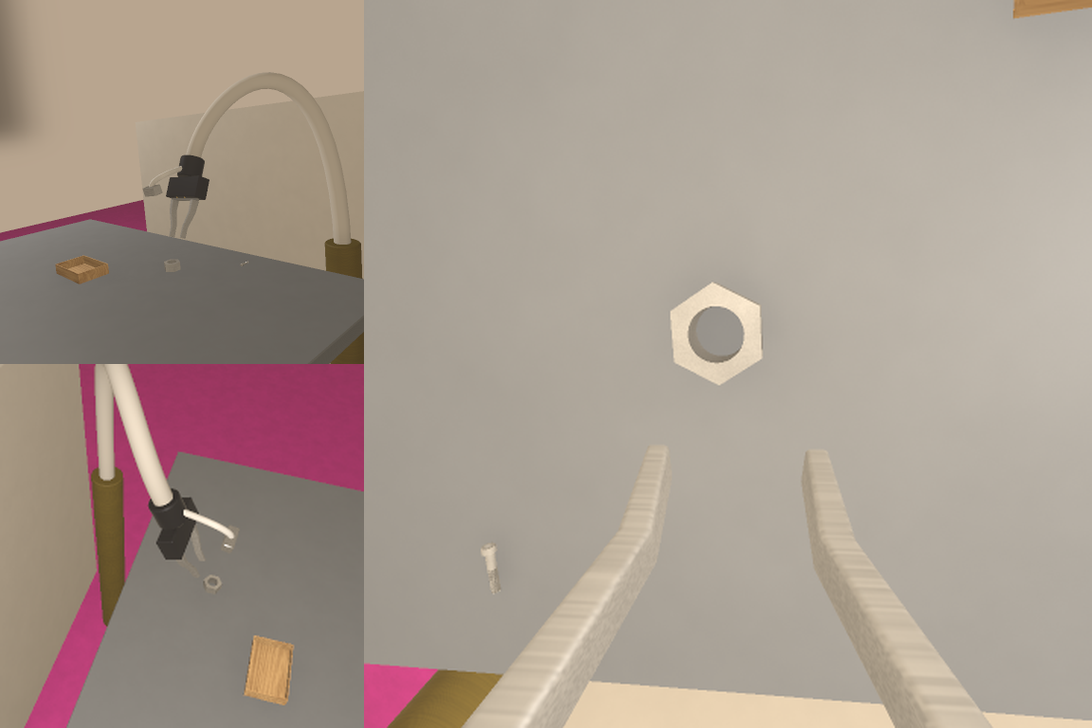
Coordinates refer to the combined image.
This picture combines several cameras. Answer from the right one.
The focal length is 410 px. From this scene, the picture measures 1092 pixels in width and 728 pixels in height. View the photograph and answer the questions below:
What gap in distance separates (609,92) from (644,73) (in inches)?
0.68

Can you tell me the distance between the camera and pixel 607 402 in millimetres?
209

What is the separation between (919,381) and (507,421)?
8.18 inches

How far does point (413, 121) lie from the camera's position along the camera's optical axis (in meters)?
0.196

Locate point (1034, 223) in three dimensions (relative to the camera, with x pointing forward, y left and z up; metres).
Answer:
(0.176, -0.128, 0.058)

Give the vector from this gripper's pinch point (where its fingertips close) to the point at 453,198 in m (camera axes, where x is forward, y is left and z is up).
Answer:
(0.072, 0.138, 0.113)

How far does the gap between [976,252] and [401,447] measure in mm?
308

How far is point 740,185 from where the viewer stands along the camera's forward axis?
18.5cm

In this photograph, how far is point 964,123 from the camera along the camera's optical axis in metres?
0.172

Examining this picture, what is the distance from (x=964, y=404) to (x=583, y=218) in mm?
198

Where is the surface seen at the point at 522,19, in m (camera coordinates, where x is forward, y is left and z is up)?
(0.183, 0.092, 0.154)

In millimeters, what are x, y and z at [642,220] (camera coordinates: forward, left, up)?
(192, 40, 67)

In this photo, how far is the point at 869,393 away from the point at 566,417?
152 mm

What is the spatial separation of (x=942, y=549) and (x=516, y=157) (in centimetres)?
27.8

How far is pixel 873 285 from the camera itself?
0.186 meters

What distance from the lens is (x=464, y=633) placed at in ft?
0.799

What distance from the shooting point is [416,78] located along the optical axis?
19.2 centimetres

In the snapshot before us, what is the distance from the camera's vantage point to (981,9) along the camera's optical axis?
16.5 cm

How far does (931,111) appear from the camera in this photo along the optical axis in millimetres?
173
